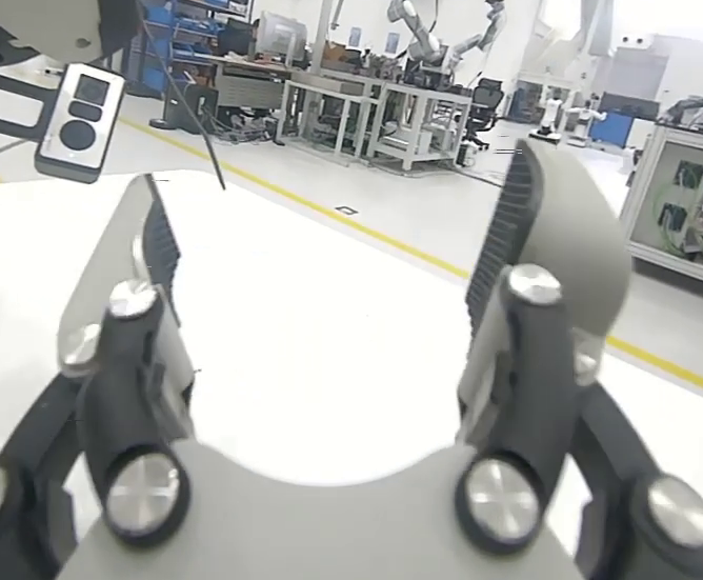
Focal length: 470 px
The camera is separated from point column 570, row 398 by 71 millimetres.
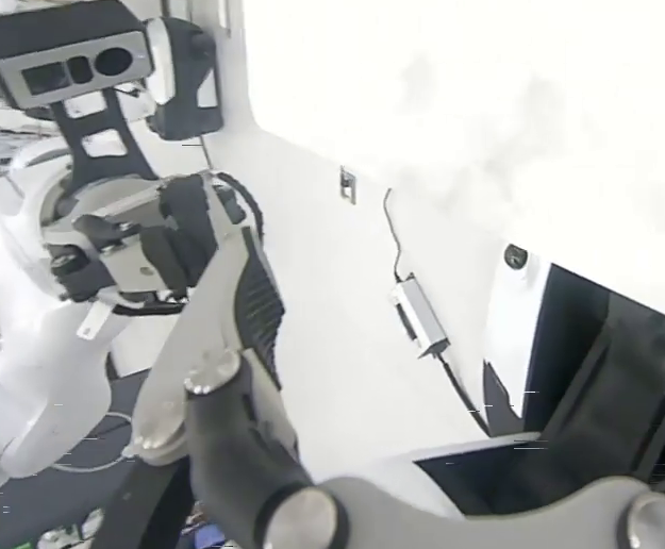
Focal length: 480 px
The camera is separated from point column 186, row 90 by 2990 millimetres.
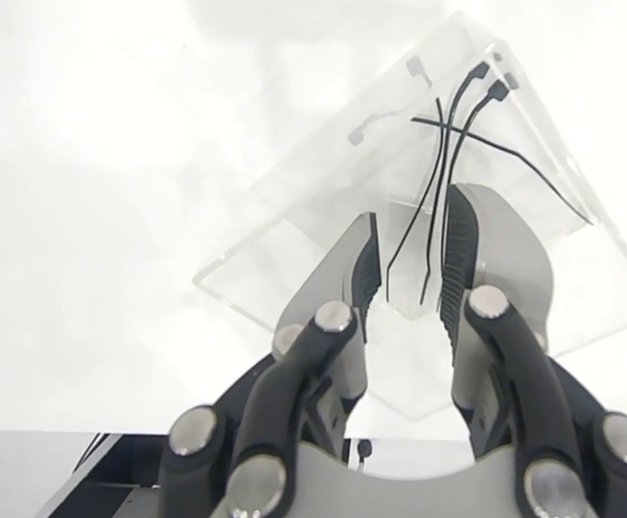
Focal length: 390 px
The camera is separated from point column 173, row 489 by 75 millimetres.
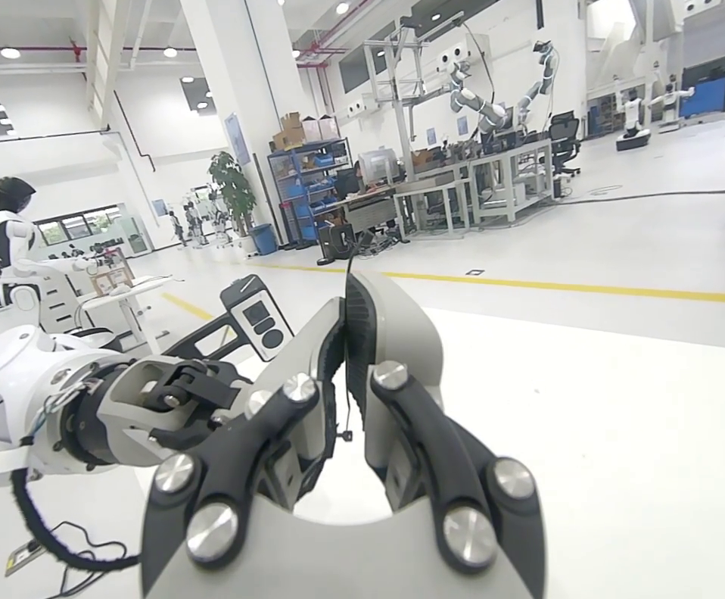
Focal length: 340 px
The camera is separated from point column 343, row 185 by 4426 millimetres.
